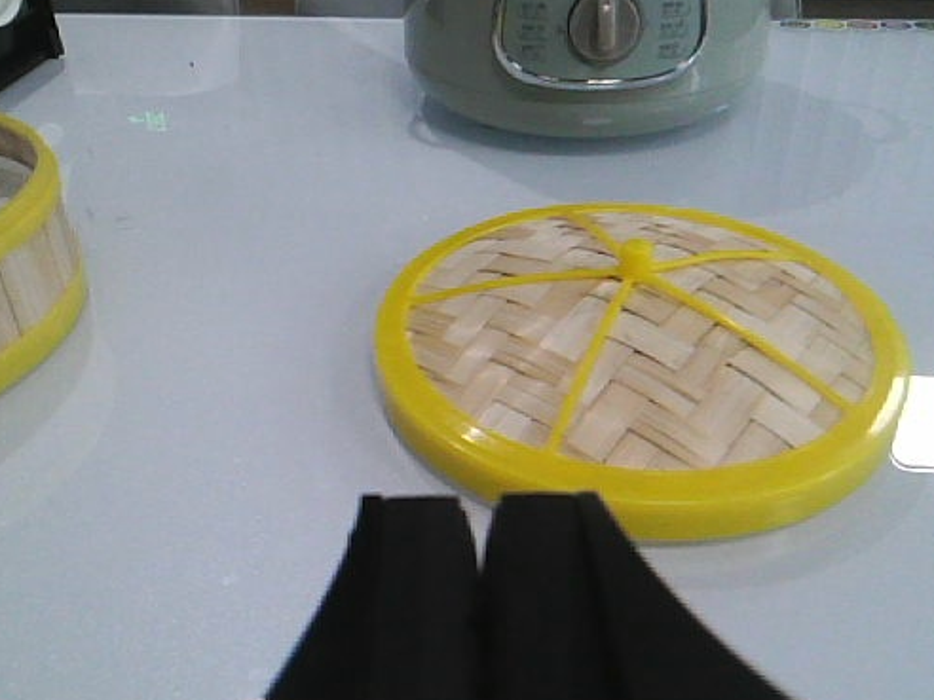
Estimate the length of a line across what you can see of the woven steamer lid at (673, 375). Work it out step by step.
Actual span ≈ 20.9 cm
Endpoints: (385, 299), (890, 433)
Apparent span = √((890 − 385)² + (433 − 299)²) = 522 px
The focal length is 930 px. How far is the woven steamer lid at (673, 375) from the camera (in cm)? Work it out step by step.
Depth = focal length × actual span ÷ apparent span = 930 × 20.9 ÷ 522 = 37.2 cm
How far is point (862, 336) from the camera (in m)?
0.386
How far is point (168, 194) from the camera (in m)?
0.550
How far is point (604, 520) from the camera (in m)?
0.106
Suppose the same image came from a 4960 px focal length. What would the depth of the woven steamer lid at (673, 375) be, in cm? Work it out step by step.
Depth = focal length × actual span ÷ apparent span = 4960 × 20.9 ÷ 522 = 198.6 cm
